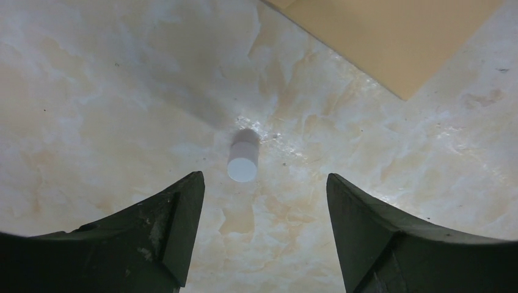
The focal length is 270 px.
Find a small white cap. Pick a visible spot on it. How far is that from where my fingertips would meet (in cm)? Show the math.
Where the fingertips would meet: pixel (263, 180), depth ≈ 14.9 cm
Small white cap: pixel (242, 167), depth ≈ 16.7 cm
Ahead = object depth − fingertip depth = 16.7 − 14.9 = 1.8 cm
Right of the fingertips ≈ -1.3 cm
Down from the fingertips ≈ -0.6 cm
Distance = √(ahead² + right² + down²) = √(1.8² + (-1.3)² + (-0.6)²) = 2.3 cm
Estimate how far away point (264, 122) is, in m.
0.173
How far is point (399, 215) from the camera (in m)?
0.087
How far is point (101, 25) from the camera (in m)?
0.145
